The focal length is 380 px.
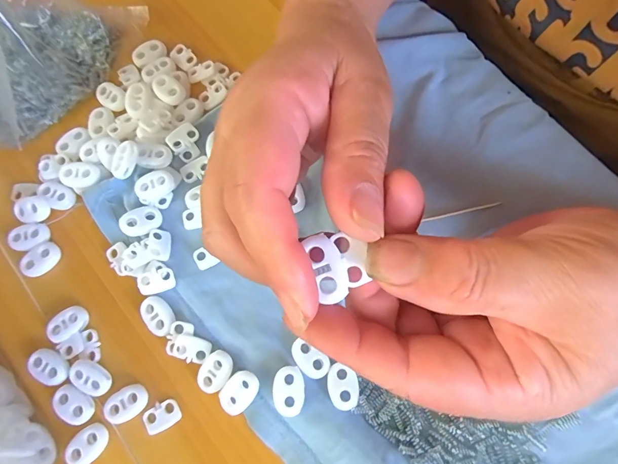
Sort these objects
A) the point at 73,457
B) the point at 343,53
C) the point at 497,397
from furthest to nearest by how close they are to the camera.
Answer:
the point at 73,457, the point at 343,53, the point at 497,397

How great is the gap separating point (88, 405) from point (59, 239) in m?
0.094

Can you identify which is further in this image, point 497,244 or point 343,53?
point 343,53

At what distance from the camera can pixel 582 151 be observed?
8.68 inches

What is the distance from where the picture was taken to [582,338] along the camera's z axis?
10.7 cm

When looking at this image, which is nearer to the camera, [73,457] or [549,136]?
[73,457]

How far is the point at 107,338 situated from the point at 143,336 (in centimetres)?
2.0

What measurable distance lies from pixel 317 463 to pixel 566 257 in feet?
0.477

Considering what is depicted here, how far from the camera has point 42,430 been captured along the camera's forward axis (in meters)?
0.187

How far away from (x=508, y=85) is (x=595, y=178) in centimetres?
7.4

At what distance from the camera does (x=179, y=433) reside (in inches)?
7.59

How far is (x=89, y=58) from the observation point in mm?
241

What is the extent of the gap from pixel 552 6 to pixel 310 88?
0.170m

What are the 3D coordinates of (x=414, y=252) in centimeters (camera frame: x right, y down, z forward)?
(3.2, 0.6, 11.6)

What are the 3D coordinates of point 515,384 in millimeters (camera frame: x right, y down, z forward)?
(60, 44, 110)

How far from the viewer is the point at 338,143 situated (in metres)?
0.123

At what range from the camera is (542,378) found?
0.110 meters

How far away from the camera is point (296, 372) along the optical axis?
0.620 ft

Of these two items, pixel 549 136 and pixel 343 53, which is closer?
pixel 343 53

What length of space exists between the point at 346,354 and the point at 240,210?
0.178 feet

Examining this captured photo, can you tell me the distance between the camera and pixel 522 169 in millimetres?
218

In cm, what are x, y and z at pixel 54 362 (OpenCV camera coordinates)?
(-13.4, 6.9, 19.9)

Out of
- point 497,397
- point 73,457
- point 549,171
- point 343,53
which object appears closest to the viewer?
point 497,397
